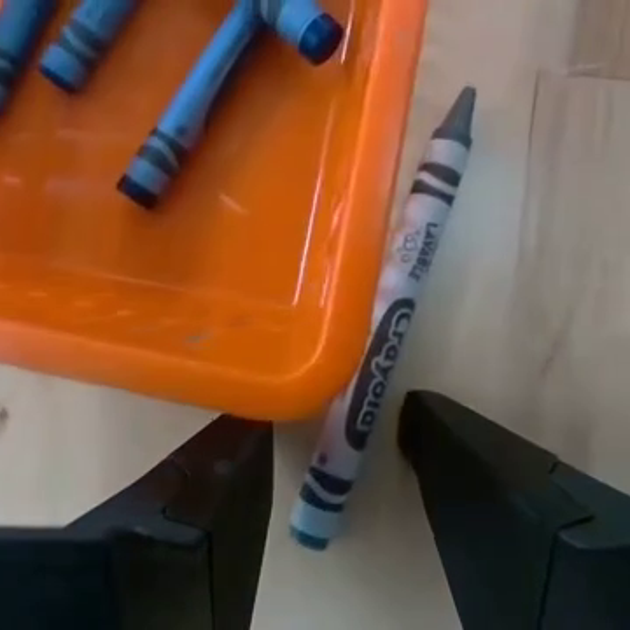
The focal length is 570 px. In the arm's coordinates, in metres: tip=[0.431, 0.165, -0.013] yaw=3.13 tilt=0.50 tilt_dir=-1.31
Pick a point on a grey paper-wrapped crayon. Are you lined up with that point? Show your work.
Grey paper-wrapped crayon: pixel (354, 412)
Spot straight below the gripper: (353, 418)
Error right in the image ≈ 0.000 m
Error up in the image ≈ 0.002 m
Image right, in the arm's axes = (cos(yaw), sin(yaw)) = (cos(3.13), sin(3.13)) = (-1.000, 0.012)
Image up, in the arm's axes = (-sin(yaw), cos(yaw)) = (-0.012, -1.000)
Move = error right · image right + error up · image up = 0.000 · (-1.000, 0.012) + 0.002 · (-0.012, -1.000) = (0.000, -0.002) m
Target = tip + move = (0.431, 0.165) + (0.000, -0.002) = (0.431, 0.163) m
Length of the move = √(0.000² + (-0.002)²) = 0.002 m
Lined up (within 0.02 m)? 0.002 < 0.02, so yes
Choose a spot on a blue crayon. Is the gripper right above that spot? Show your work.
Blue crayon: pixel (14, 49)
Spot straight below the gripper: (353, 418)
Error right in the image ≈ -0.066 m
Error up in the image ≈ 0.073 m
Image right, in the arm's axes = (cos(yaw), sin(yaw)) = (cos(3.13), sin(3.13)) = (-1.000, 0.012)
Image up, in the arm's axes = (-sin(yaw), cos(yaw)) = (-0.012, -1.000)
Move = error right · image right + error up · image up = -0.066 · (-1.000, 0.012) + 0.073 · (-0.012, -1.000) = (0.065, -0.074) m
Target = tip + move = (0.431, 0.165) + (0.065, -0.074) = (0.496, 0.091) m
Length of the move = √(0.065² + (-0.074)²) = 0.098 m
Lined up (within 0.02 m)? 0.098 ≥ 0.02, so no
